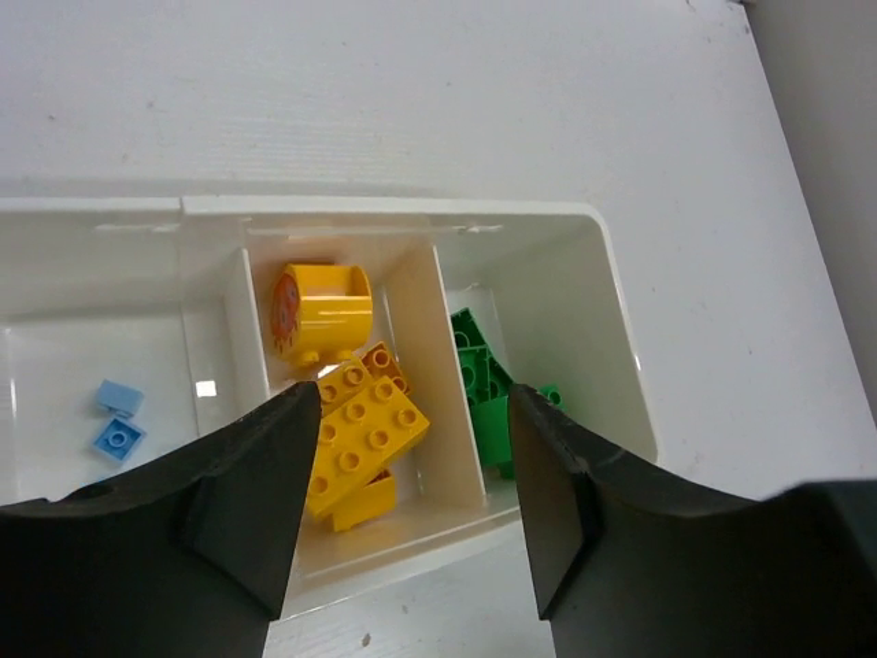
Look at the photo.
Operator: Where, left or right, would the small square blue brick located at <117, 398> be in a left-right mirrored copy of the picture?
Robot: Right.
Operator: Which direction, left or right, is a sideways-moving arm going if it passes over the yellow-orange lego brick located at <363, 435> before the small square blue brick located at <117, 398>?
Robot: Left.
